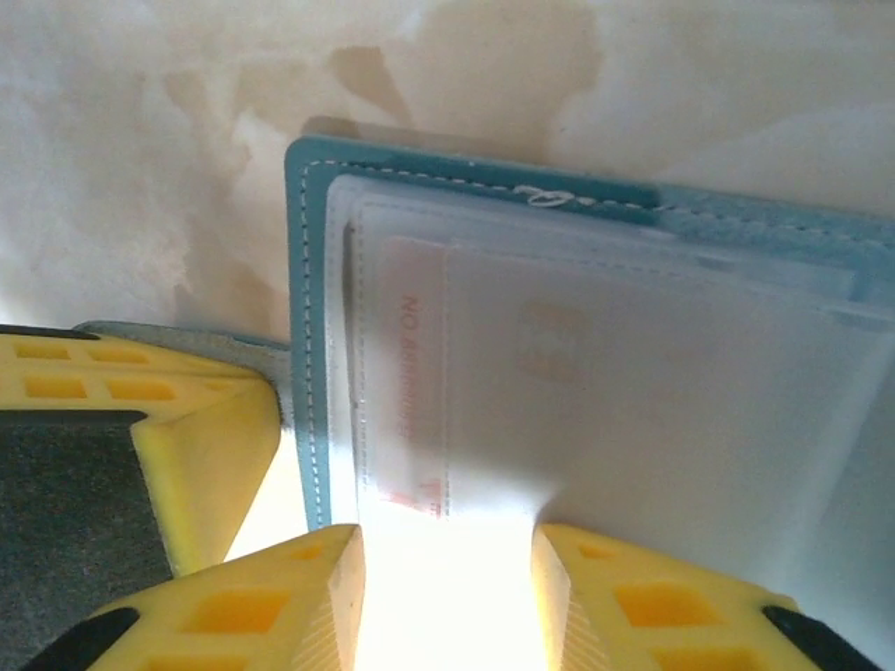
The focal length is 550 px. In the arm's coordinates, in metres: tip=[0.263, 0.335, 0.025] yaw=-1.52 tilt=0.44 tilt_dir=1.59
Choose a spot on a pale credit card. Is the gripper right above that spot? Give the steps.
Pale credit card: at (421, 378)
Where the gripper would land: (472, 515)
Gap right in the picture: about -0.010 m
Gap up in the picture: about 0.027 m
Picture right, in the arm's axes = (cos(yaw), sin(yaw)) = (cos(-1.52), sin(-1.52)) = (0.051, -0.999)
Picture up, in the arm's axes = (-sin(yaw), cos(yaw)) = (0.999, 0.051)
Move = gap right * picture right + gap up * picture up = -0.010 * (0.051, -0.999) + 0.027 * (0.999, 0.051) = (0.026, 0.011) m
New position = tip + move = (0.263, 0.335) + (0.026, 0.011) = (0.289, 0.346) m
Length of the move = sqrt(0.026^2 + 0.011^2) = 0.028 m
Lined up (within 0.02 m)? 0.028 >= 0.02, so no
